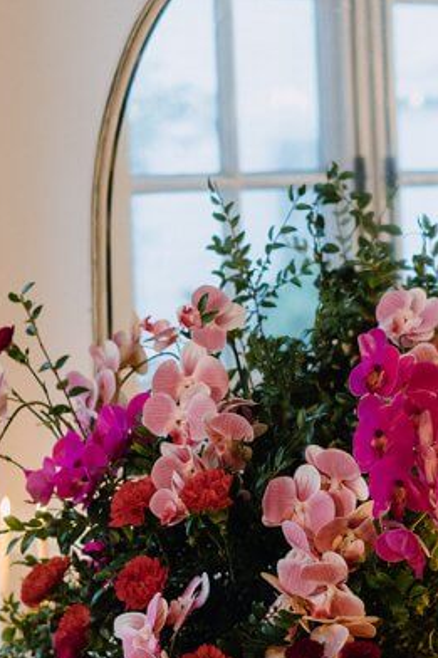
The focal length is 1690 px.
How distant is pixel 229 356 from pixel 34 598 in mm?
503

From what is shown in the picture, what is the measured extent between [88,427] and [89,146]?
75cm

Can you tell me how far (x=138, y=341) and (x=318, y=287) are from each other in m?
0.25

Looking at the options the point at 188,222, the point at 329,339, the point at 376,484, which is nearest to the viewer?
the point at 376,484

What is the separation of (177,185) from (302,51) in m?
0.29

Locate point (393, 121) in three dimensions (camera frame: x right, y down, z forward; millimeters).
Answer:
(218, -259, 2116)

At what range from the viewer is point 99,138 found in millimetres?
2506

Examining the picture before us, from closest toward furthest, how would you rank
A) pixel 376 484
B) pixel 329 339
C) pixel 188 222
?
pixel 376 484 < pixel 329 339 < pixel 188 222

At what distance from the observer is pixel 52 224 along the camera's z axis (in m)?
2.62

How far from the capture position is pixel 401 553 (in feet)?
5.34

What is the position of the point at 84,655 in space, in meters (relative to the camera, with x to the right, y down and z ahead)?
(-0.14, 0.35, 1.82)

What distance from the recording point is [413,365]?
1.69 m

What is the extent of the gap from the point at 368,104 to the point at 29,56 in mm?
729

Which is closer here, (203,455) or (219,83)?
(203,455)

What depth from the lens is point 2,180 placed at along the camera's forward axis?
2715 millimetres

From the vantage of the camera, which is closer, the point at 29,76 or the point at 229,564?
the point at 229,564

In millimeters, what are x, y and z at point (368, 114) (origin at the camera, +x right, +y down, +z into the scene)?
(190, -271, 2146)

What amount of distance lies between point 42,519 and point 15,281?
85 centimetres

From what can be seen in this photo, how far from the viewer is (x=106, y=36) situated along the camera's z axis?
2.54 m

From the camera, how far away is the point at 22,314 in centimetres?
268

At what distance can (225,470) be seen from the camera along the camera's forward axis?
1.81m

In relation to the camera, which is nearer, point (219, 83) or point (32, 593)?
point (32, 593)

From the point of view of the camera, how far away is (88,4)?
257 centimetres
